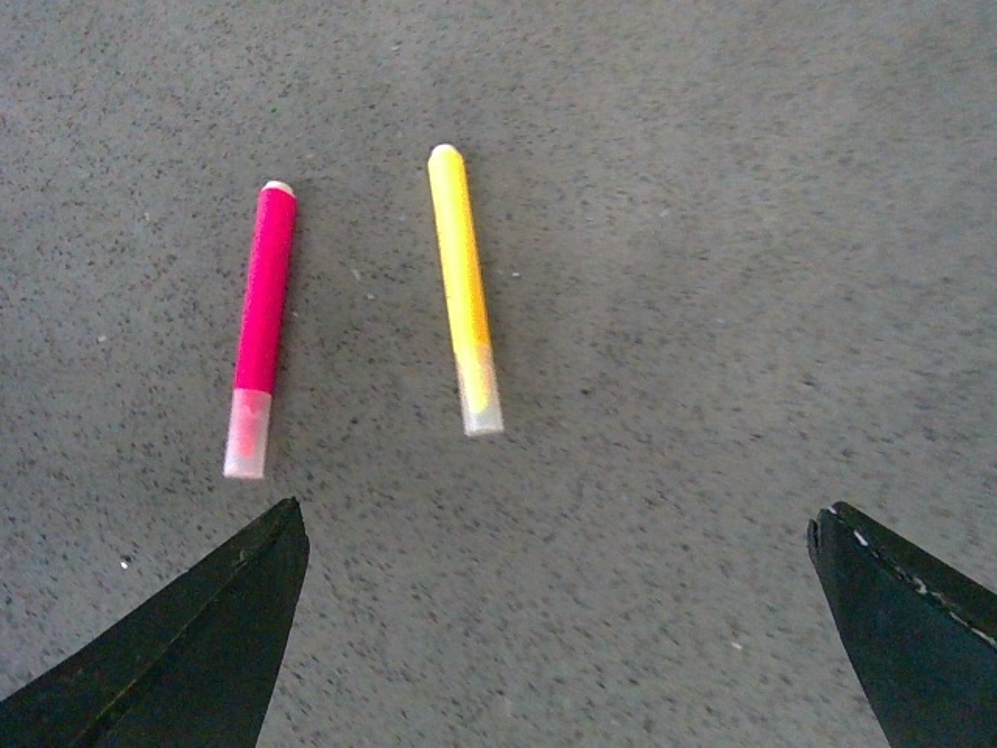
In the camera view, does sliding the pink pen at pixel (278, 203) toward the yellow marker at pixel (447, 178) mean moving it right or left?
right
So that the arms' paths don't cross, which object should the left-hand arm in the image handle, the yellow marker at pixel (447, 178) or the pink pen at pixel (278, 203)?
the pink pen
